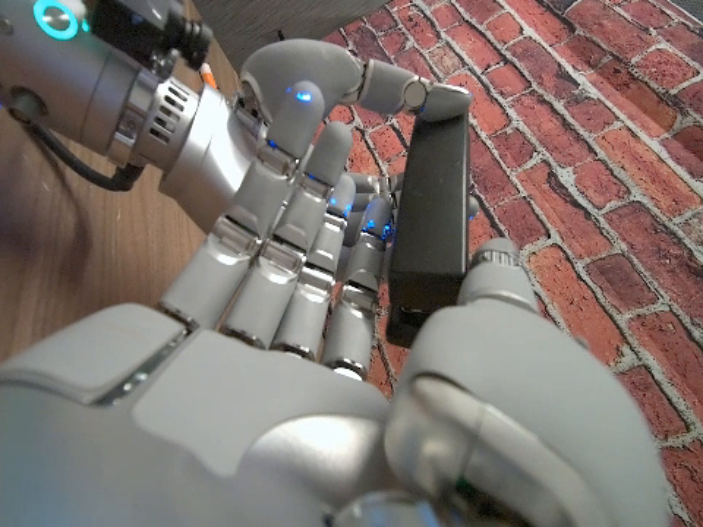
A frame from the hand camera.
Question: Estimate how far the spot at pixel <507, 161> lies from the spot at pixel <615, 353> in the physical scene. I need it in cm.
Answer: 34.4 cm

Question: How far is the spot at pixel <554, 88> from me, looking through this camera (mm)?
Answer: 690 mm

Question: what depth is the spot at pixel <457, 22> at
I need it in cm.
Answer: 82.8 cm

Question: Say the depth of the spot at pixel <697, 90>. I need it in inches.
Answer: 23.8 in

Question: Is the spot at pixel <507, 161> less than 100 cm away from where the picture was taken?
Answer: yes

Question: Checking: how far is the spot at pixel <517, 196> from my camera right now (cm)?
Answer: 62.4 cm

